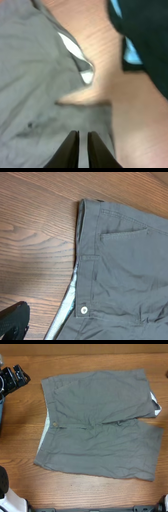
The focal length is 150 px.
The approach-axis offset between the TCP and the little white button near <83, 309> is 173 millimeters.
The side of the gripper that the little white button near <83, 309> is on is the left.
